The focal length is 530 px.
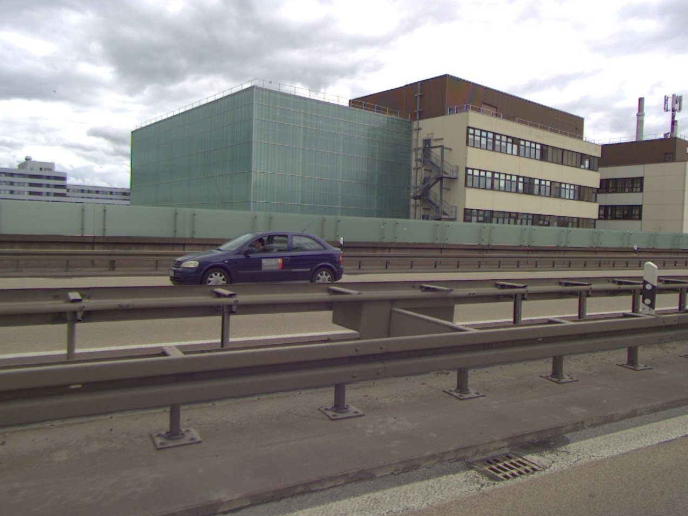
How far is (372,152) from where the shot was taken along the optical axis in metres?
59.5

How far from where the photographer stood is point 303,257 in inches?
487

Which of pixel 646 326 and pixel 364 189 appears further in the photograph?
pixel 364 189

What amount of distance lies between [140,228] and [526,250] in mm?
17894

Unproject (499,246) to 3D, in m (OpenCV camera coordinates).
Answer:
(7.97, -0.60, 27.27)

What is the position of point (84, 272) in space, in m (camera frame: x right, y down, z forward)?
(-7.69, 0.42, 15.51)

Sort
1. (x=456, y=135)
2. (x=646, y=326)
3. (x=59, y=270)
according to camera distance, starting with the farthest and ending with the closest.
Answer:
(x=456, y=135) → (x=59, y=270) → (x=646, y=326)

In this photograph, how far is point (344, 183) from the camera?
5680 centimetres

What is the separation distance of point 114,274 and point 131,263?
276 cm

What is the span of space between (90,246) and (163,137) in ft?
175

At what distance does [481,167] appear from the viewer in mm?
59357

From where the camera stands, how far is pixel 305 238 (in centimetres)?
1303

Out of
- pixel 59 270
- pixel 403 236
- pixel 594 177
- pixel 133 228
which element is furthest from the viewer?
pixel 594 177

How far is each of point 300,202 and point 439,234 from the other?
98.1 ft

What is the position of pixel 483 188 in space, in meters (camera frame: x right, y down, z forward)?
(15.67, -7.54, 59.54)

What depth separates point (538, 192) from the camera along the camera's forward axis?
66995 mm

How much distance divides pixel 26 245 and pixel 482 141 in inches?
2097

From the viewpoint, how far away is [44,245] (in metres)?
15.4

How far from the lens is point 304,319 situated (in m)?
7.79

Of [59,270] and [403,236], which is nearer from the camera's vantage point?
[59,270]

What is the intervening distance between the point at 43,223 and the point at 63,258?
1.23 m

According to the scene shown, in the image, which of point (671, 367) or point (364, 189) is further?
point (364, 189)

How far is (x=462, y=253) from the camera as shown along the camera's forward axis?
24166mm
